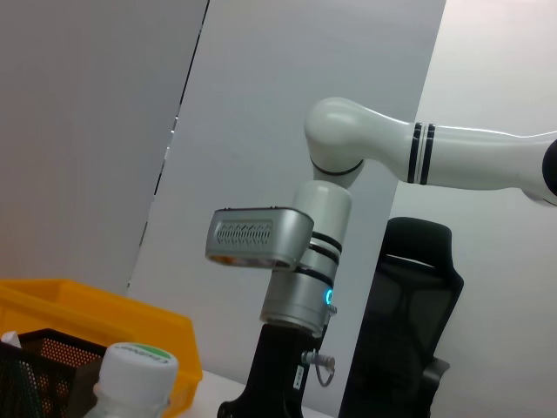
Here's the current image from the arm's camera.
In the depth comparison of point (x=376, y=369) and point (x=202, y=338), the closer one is point (x=202, y=338).
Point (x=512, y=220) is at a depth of 8.2 feet.
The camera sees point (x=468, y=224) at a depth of 8.3 feet.
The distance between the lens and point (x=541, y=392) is 8.0 feet.
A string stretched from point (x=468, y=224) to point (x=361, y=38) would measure 6.1 feet.
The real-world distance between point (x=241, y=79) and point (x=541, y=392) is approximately 7.4 feet.
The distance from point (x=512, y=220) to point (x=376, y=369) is 3.1 feet.
